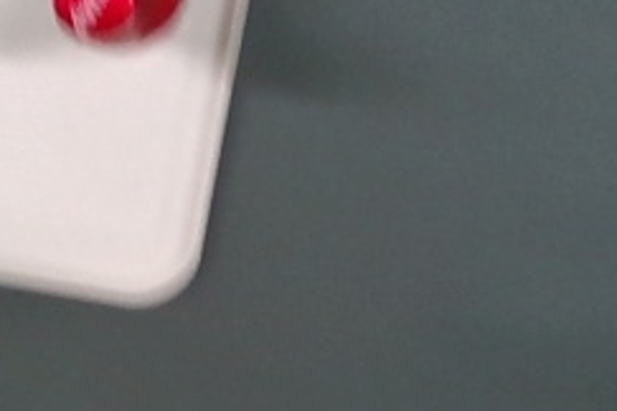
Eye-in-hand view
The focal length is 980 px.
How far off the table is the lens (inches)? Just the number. 19.6
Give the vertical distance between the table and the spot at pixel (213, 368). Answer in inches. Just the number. 0.0
